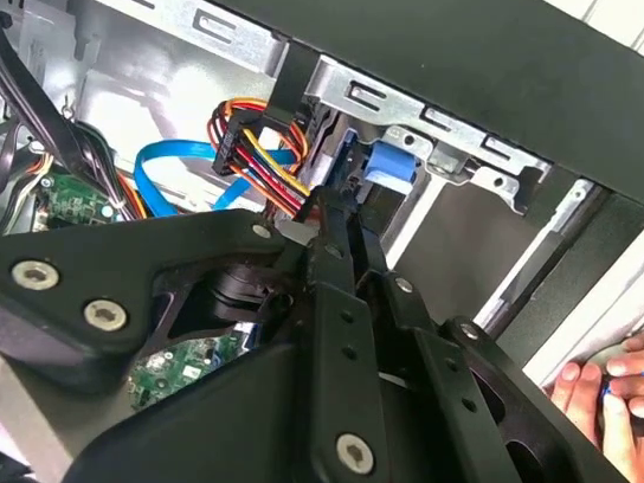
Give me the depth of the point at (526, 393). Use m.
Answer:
0.103 metres
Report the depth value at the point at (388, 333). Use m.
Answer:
0.108 metres
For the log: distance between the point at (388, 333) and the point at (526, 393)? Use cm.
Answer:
3.2 centimetres
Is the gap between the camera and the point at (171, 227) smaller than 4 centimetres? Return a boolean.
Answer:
False
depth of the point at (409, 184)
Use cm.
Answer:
16.2 centimetres
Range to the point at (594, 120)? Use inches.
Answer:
5.6 inches
